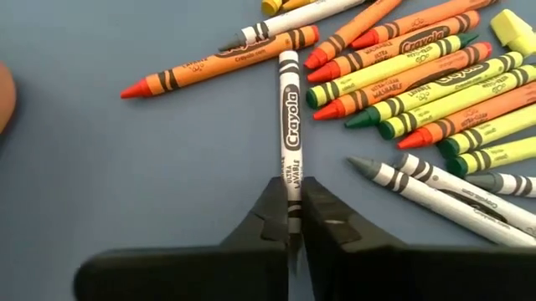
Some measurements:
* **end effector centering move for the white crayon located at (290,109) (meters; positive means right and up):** (0.00, 0.03)
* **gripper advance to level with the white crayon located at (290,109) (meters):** 0.02
